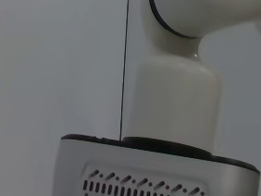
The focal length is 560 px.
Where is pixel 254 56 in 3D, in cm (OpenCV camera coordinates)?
(21.4, -7.1, 97.6)

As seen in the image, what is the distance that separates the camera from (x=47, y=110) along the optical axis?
2.731 feet

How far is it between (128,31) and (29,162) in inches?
14.74

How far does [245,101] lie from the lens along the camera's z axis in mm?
967

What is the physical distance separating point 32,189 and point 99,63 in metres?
0.273

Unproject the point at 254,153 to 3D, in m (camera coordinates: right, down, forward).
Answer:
(0.205, 0.092, 0.947)

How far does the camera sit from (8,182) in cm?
75.2

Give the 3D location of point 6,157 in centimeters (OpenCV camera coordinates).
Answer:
(-16.4, 7.9, 74.6)

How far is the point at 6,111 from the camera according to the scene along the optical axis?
0.748m

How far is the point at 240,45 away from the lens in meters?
0.987

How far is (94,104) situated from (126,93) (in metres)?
0.108

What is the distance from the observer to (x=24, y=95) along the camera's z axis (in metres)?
0.782

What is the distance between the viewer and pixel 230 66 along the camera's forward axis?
3.234 feet

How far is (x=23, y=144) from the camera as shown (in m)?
0.781

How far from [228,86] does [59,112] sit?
0.305 m

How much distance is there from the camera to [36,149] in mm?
808

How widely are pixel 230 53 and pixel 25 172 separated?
0.421 metres
